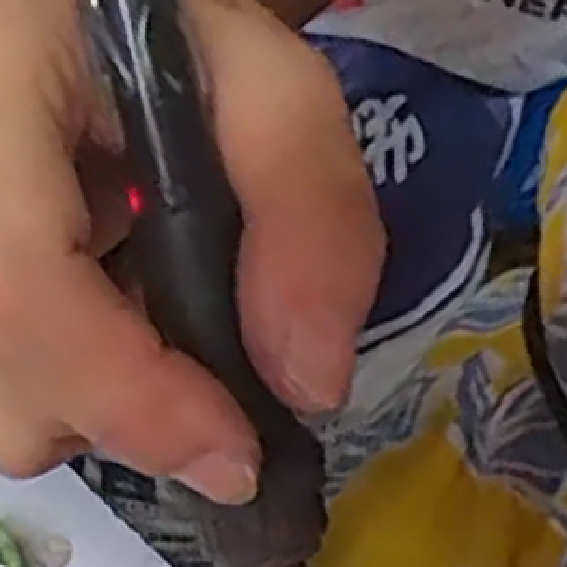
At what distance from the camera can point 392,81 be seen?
2.166 ft

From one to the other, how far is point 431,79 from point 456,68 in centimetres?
6.2

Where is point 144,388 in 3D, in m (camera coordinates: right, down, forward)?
(-0.018, 0.014, 0.163)

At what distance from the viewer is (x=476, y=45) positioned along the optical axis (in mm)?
616

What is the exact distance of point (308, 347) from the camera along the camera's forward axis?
0.175 meters

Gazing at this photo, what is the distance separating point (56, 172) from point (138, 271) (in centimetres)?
2.7

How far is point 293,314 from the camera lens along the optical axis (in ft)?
0.574

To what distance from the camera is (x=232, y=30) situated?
0.648 ft

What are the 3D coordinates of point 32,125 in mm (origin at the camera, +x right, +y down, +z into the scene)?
(-33, -21, 166)

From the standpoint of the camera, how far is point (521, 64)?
621 millimetres

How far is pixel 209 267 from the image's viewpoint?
0.593 feet

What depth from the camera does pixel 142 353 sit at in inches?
6.38

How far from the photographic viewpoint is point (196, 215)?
0.181m

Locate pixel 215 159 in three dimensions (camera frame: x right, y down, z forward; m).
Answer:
(-0.010, -0.018, 0.184)
